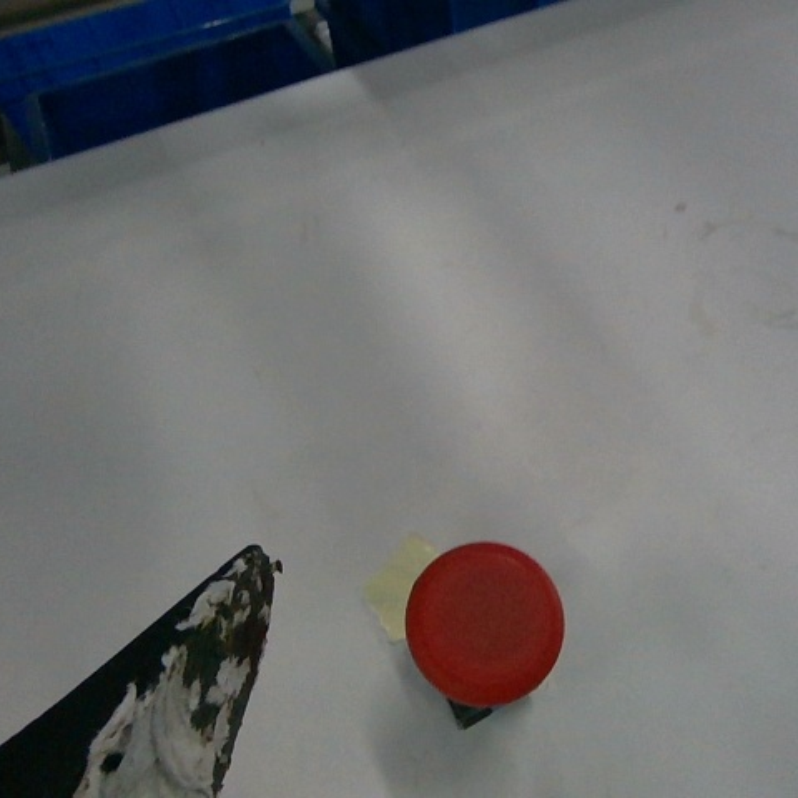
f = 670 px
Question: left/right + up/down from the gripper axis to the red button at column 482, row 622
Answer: It's 1.1 centimetres to the left and 5.1 centimetres down in the gripper's frame.

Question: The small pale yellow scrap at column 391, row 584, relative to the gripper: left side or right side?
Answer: Looks like left.

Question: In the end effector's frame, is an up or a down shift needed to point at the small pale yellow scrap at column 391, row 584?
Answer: The gripper should go down.

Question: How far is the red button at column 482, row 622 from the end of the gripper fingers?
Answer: Estimated at 6.3 centimetres.

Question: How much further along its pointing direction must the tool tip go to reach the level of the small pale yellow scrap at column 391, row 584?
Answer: Roughly 9.5 centimetres.

